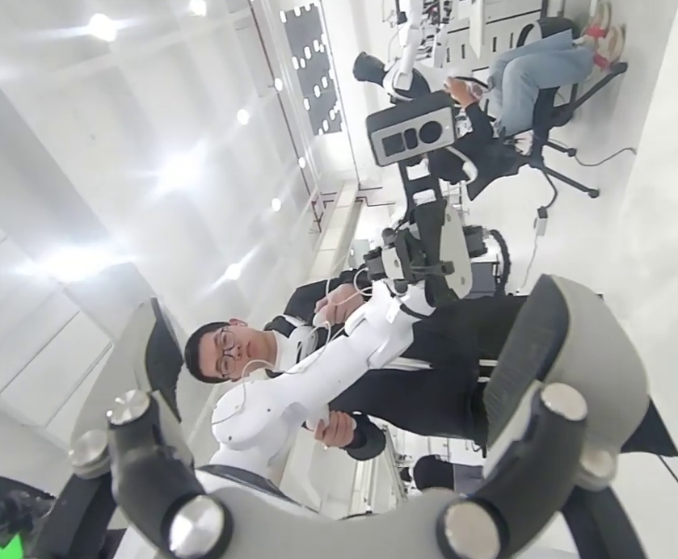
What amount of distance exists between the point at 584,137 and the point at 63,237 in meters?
4.330

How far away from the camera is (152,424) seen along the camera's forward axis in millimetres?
76

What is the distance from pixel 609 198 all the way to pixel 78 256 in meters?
4.302

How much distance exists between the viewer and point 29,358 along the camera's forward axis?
10.828 ft

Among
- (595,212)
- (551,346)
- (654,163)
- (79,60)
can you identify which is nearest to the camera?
(551,346)

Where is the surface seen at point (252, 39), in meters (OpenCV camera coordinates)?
(-1.318, -3.655, 5.397)

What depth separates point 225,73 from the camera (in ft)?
15.735

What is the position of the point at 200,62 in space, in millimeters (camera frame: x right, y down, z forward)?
(-1765, -2751, 4501)

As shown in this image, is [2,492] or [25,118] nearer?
[2,492]

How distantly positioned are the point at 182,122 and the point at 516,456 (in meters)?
5.102

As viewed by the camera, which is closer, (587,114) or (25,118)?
(587,114)

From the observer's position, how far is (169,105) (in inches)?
165.24

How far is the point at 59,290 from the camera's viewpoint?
11.391 feet

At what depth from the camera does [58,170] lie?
3.341 meters

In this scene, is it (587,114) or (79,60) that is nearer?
(587,114)

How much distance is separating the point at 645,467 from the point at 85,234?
4546 mm

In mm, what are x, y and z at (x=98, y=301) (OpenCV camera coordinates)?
(-2483, 227, 3685)

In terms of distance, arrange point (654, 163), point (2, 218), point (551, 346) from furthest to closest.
point (2, 218)
point (654, 163)
point (551, 346)

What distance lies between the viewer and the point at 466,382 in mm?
829

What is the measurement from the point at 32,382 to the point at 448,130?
435.3cm

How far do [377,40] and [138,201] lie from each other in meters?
4.218

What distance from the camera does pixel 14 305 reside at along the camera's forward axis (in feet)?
10.493

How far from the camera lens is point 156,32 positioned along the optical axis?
4057 mm
